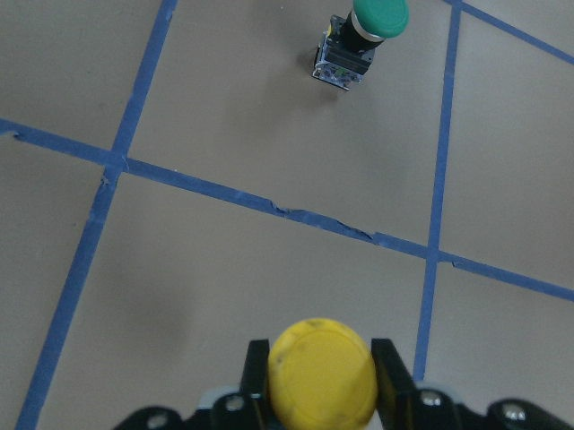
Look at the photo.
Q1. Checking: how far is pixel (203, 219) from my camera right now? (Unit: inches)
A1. Roughly 10.9 inches

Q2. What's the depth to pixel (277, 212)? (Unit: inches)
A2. Roughly 11.5 inches

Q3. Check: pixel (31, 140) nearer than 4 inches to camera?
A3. No

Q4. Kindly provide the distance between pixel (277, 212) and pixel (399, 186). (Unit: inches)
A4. Roughly 4.1 inches

